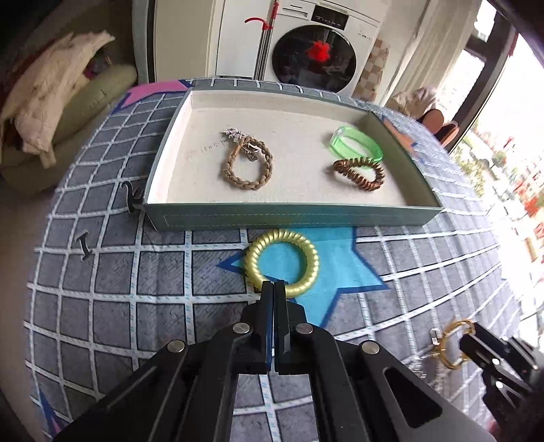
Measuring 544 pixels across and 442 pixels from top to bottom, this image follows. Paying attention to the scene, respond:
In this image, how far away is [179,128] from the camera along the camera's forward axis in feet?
0.638

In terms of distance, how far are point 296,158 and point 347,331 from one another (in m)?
0.176

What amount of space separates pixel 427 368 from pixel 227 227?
219mm

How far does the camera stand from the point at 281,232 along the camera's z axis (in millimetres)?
163

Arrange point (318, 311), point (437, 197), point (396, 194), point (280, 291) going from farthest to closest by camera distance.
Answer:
point (396, 194) > point (437, 197) > point (318, 311) > point (280, 291)

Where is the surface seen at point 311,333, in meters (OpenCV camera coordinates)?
(0.013, 0.036, 0.069)

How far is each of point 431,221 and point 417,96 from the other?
0.974m

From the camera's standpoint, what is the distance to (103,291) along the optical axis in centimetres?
11.5

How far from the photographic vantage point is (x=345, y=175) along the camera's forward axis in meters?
0.205

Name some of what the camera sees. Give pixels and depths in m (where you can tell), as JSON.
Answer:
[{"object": "ridged gold coil ring", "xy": [282, 260]}, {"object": "braided tan bracelet", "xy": [246, 163]}, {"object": "translucent green bangle", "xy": [355, 145]}, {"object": "shallow rectangular tray", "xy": [289, 217], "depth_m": 0.154}, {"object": "coppery coil hair tie", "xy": [358, 173]}]

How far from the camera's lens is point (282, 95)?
10.00 inches

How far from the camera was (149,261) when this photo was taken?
13.5 cm

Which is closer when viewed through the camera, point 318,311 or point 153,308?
point 153,308

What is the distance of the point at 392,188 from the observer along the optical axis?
231mm

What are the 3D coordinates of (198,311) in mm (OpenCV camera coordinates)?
(-50, 52, 125)

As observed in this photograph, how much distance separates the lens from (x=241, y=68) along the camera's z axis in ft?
3.089

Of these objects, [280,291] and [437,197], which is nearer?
[280,291]

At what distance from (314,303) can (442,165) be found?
1.454 feet
